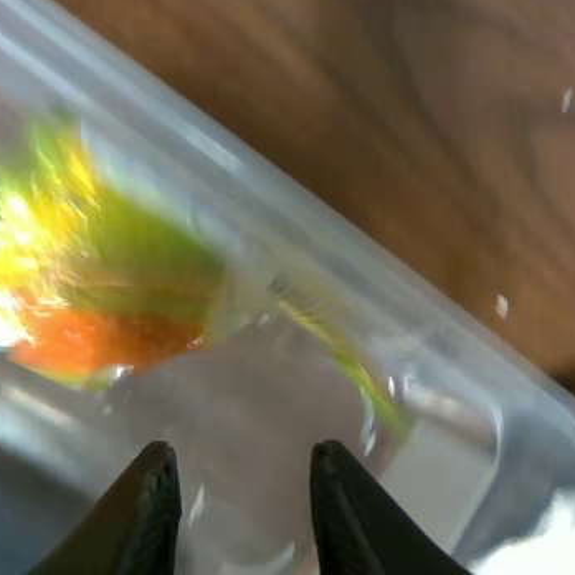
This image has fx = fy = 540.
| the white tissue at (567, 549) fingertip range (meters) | 0.210 |
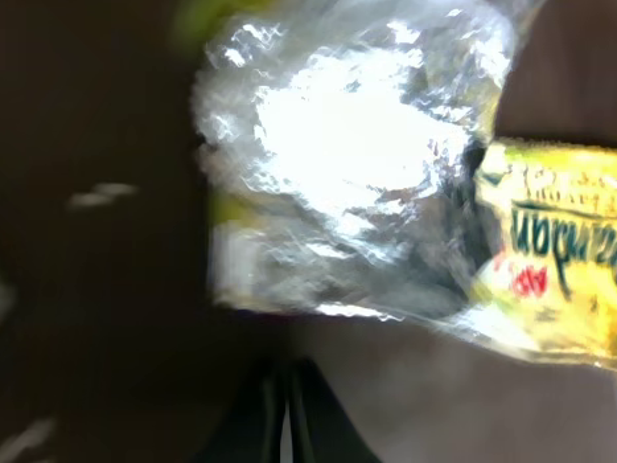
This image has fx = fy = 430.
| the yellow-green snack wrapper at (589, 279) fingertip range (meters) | 0.081 |
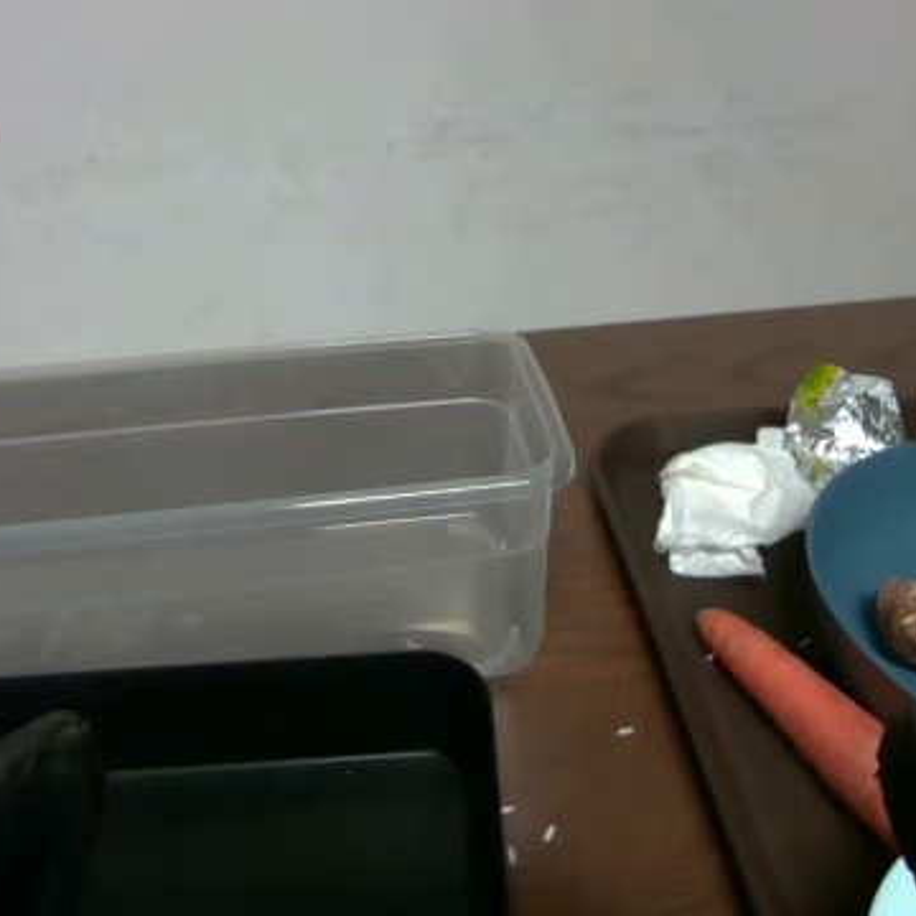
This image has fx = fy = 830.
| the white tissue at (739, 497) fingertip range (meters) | 0.325 |
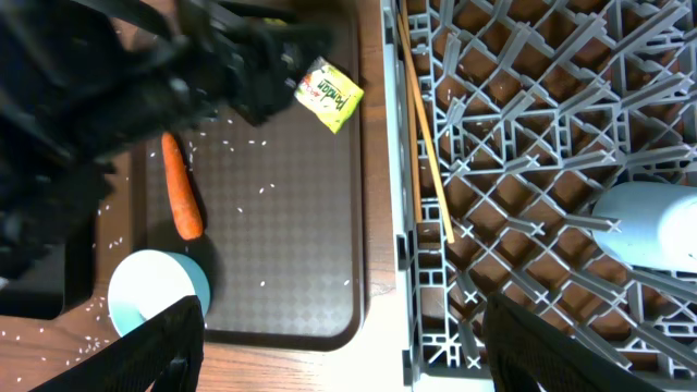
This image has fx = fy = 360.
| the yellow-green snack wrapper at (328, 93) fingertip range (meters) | 0.324 |
